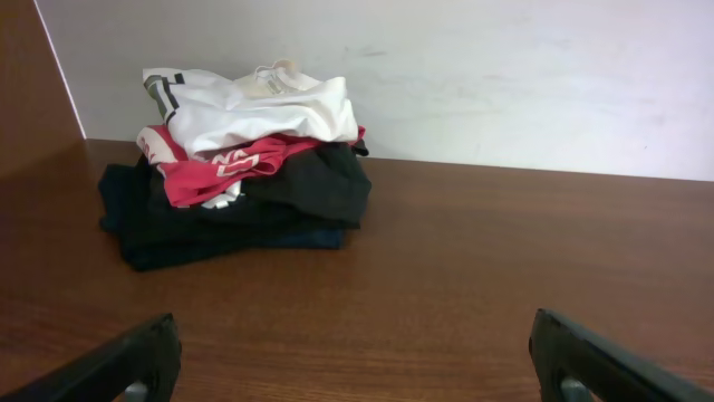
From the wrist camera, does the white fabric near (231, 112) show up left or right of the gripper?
left
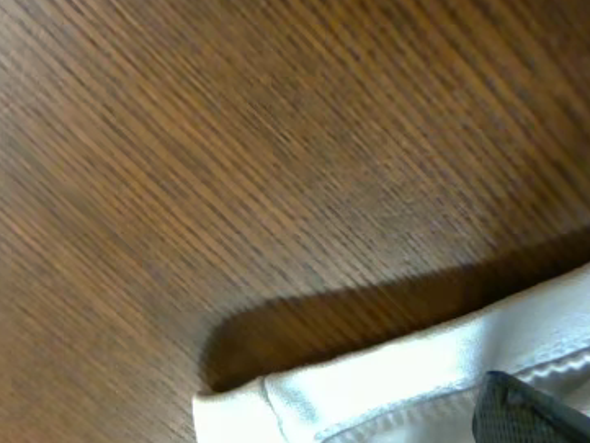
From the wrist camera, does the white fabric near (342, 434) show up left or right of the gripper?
right
